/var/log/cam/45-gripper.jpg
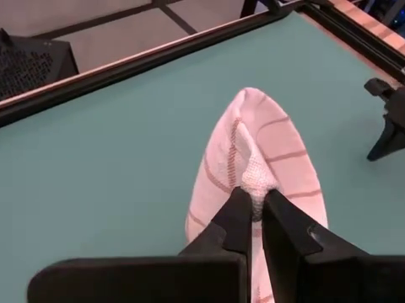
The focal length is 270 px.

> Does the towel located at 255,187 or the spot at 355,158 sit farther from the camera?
Farther: the spot at 355,158
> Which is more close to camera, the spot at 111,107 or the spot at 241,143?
The nearer one is the spot at 241,143.
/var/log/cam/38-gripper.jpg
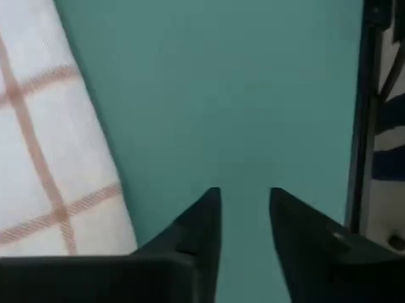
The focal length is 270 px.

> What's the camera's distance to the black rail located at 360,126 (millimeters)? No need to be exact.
Close to 164 millimetres.
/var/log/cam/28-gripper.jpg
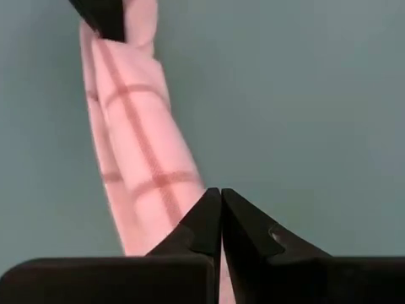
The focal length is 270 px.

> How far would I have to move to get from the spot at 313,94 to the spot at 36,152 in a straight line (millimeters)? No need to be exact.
260 millimetres
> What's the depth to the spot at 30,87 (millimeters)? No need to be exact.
That's 233 millimetres.
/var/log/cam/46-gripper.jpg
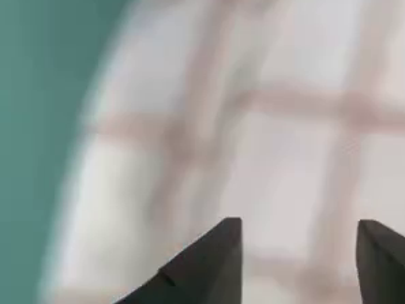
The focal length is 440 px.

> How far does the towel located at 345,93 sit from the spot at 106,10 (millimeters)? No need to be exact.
Approximately 138 millimetres.
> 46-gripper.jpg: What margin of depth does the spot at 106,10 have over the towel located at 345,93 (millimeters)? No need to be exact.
Roughly 68 millimetres.
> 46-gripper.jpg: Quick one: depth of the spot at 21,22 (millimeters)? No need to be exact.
It's roughly 276 millimetres from the lens.
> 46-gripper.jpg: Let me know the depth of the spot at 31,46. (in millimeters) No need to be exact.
271 millimetres.
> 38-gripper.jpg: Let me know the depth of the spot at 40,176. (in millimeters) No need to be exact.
The depth is 126 millimetres.
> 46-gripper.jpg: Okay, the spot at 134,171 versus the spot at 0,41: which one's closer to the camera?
the spot at 134,171
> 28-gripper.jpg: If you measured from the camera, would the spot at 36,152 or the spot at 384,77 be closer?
That would be the spot at 36,152.
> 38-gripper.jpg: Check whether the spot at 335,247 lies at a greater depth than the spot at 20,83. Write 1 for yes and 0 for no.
0
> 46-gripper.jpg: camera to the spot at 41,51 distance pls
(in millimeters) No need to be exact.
The spot at 41,51 sits about 266 millimetres away.
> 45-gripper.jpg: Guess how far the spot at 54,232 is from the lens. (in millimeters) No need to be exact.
301 millimetres from the camera.
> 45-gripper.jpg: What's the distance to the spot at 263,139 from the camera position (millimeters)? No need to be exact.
Roughly 132 millimetres.
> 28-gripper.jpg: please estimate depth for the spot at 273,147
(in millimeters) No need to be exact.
Its depth is about 260 millimetres.
